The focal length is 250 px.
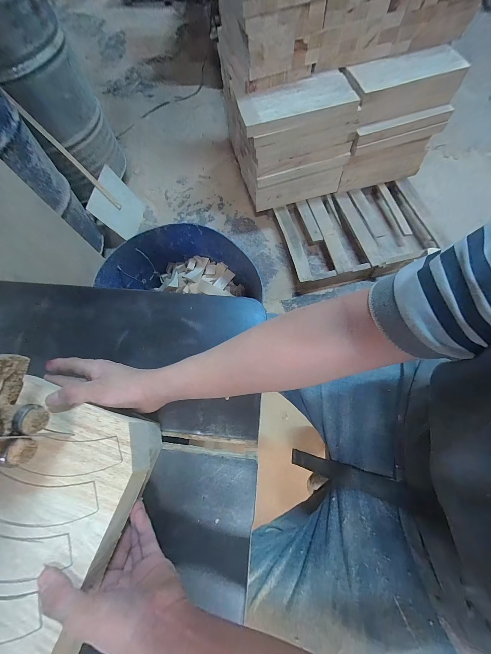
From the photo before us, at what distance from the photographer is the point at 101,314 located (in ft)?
1.417

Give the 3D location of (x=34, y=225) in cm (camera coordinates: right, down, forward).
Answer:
(-72.7, -35.1, 85.9)

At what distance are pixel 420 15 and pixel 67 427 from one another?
179.3cm

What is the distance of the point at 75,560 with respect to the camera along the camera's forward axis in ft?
0.751

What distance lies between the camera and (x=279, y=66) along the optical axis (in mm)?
1067

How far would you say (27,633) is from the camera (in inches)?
8.41

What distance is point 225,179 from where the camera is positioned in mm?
1737

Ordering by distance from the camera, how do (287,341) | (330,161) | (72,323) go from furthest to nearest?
(330,161) > (72,323) > (287,341)

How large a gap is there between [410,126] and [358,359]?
5.089 ft

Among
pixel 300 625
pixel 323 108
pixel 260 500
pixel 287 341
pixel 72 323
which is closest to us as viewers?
pixel 287 341

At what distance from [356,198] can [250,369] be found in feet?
5.244

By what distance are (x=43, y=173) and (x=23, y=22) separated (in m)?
0.567

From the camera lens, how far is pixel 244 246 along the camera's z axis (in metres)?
1.503

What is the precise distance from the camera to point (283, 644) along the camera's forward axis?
210 millimetres

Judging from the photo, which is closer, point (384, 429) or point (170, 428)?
point (384, 429)

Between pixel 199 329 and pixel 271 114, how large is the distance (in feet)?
3.712

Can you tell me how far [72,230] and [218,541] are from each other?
4.017ft

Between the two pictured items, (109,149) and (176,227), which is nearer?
(176,227)

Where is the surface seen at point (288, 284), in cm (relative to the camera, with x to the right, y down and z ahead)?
(23.8, -23.6, 137.8)

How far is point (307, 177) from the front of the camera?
1.317 metres

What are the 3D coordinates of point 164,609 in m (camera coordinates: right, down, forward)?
(-0.070, 0.244, 0.215)

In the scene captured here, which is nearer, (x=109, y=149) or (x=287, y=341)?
(x=287, y=341)

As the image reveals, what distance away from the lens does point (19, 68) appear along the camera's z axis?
1.016 metres
